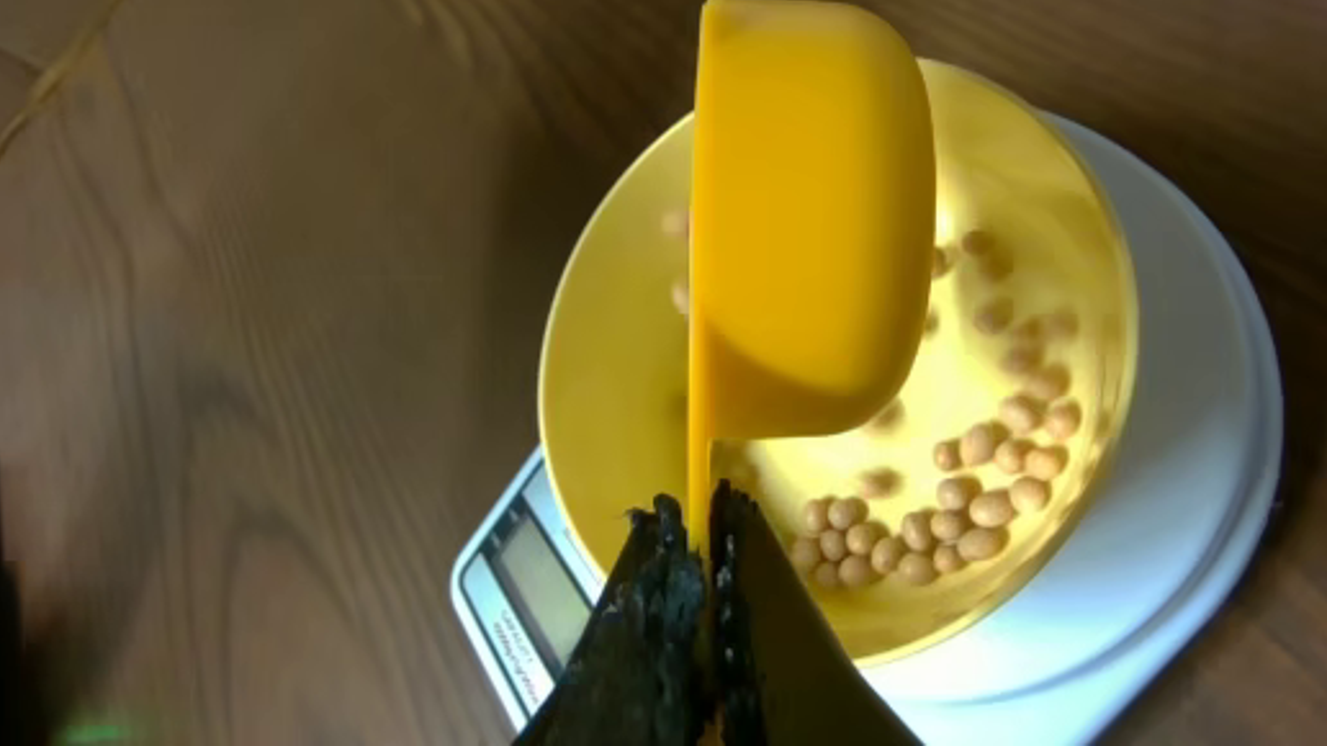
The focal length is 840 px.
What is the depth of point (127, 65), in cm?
65.9
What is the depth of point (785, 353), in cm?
9.7
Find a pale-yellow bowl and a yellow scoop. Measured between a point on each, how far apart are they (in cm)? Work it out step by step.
Pale-yellow bowl: pixel (1019, 191), depth: about 15.4 cm
Yellow scoop: pixel (813, 176), depth: about 9.8 cm
Gap in the image plane: about 4.7 cm
Depth gap = 15.4 - 9.8 = 5.6 cm
Straight-line distance = sqrt(gap in the image plane^2 + depth gap^2) = sqrt(4.7^2 + 5.6^2) = 7.3 cm
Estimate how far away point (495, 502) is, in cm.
29.1
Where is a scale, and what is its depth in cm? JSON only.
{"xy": [1035, 677], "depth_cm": 15.9}
